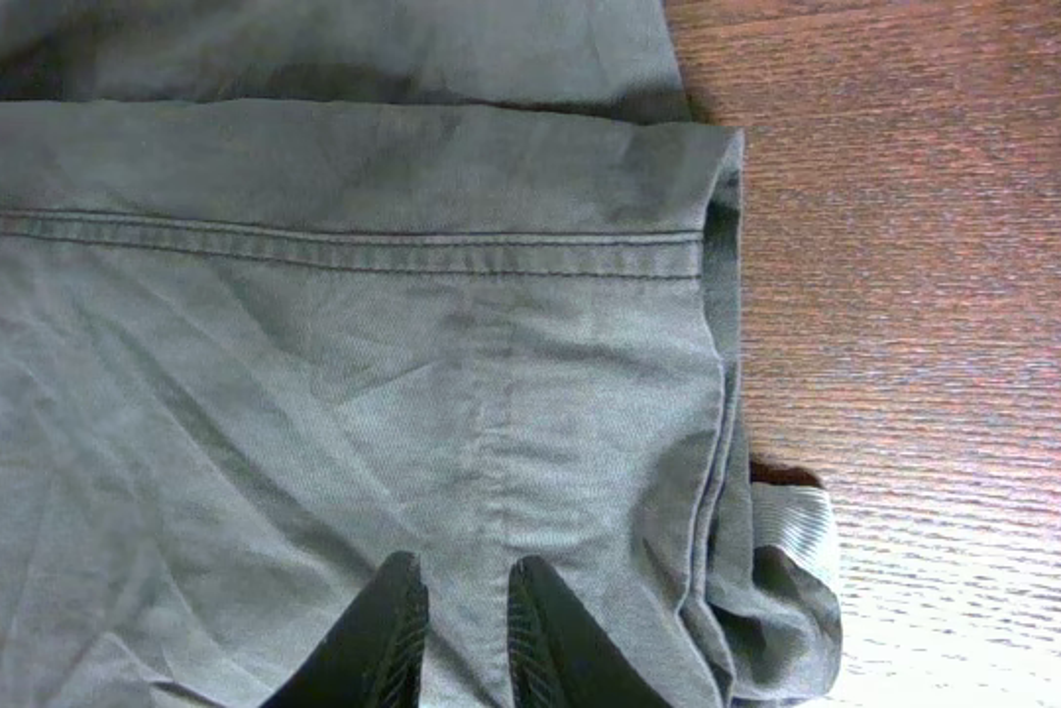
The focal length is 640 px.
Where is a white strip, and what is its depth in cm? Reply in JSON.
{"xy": [794, 522], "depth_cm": 16.0}
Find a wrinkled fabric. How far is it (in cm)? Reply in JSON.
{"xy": [293, 297], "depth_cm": 18.8}
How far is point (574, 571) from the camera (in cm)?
17.6
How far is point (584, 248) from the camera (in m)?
0.15
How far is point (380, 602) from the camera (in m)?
0.07
